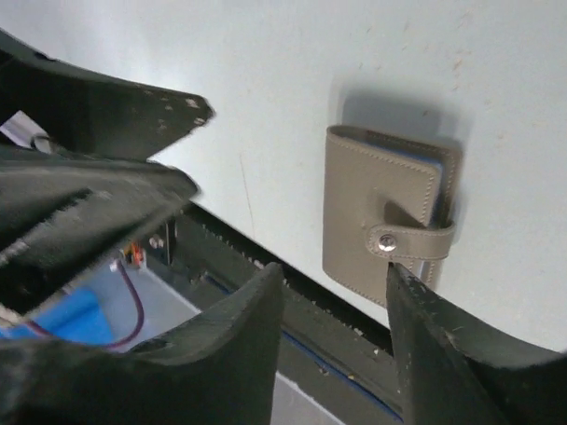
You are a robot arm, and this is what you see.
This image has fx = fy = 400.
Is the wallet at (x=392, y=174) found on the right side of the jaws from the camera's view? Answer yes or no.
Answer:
Yes
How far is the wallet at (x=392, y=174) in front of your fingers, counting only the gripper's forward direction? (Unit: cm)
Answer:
7.8
